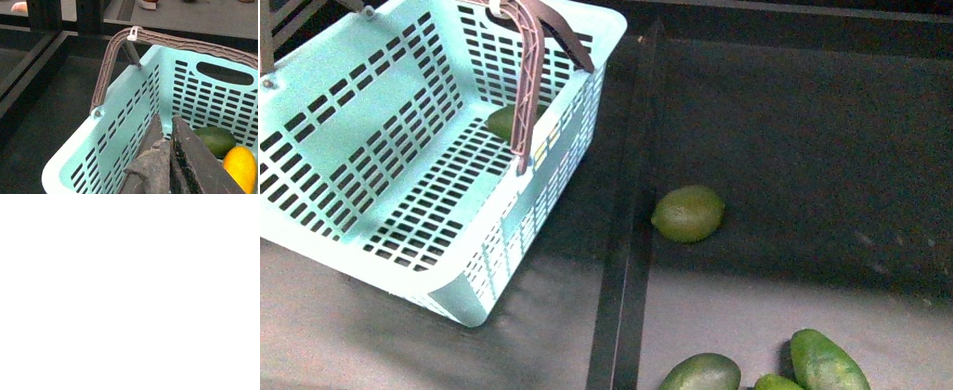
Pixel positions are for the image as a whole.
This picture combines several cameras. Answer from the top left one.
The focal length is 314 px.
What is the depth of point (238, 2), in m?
1.377
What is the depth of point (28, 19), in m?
1.007
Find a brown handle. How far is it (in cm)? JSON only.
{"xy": [217, 52], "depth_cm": 37.0}
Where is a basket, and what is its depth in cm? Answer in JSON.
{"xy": [124, 124], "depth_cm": 50.4}
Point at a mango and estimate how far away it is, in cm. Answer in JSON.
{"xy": [240, 167], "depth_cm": 52.9}
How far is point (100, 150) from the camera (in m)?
0.443
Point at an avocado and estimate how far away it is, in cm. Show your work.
Pixel: (216, 139)
Edge pixels: (206, 127), (229, 150)
Apparent span = sqrt((229 - 206)**2 + (150 - 127)**2) = 33 px
Physical span ~ 5.9 cm
Distance = focal length * physical span / apparent span = 314 * 5.9 / 33 = 56.1 cm
